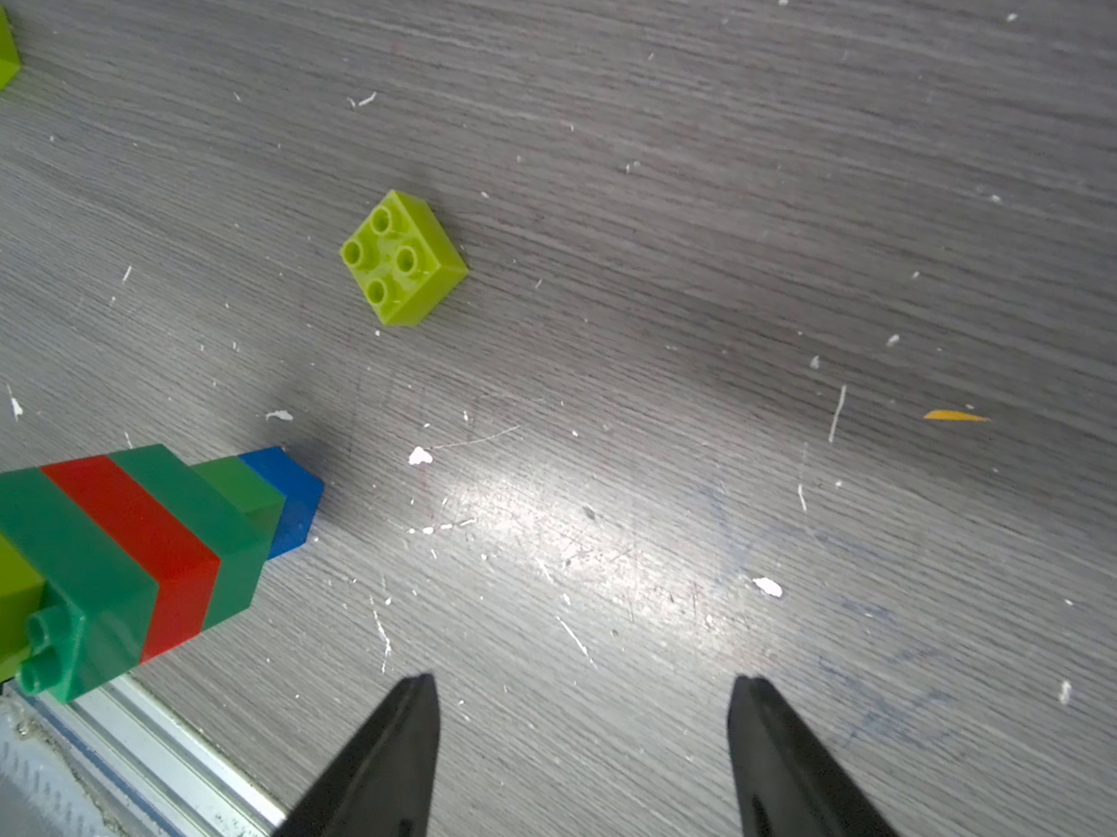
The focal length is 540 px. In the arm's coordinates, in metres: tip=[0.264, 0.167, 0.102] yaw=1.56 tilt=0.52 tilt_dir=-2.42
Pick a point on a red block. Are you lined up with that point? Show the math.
Red block: at (128, 543)
Spot straight below the gripper: (698, 536)
Gap right in the image ≈ -0.165 m
Gap up in the image ≈ 0.001 m
Image right, in the arm's axes = (cos(yaw), sin(yaw)) = (cos(1.56), sin(1.56)) = (0.011, 1.000)
Image up, in the arm's axes = (-sin(yaw), cos(yaw)) = (-1.000, 0.011)
Move = gap right * image right + gap up * image up = -0.165 * (0.011, 1.000) + 0.001 * (-1.000, 0.011) = (-0.003, -0.165) m
Target = tip + move = (0.264, 0.167) + (-0.003, -0.165) = (0.261, 0.002) m
Length of the move = sqrt((-0.003)^2 + (-0.165)^2) = 0.165 m
Lined up (within 0.02 m)? 0.165 >= 0.02, so no
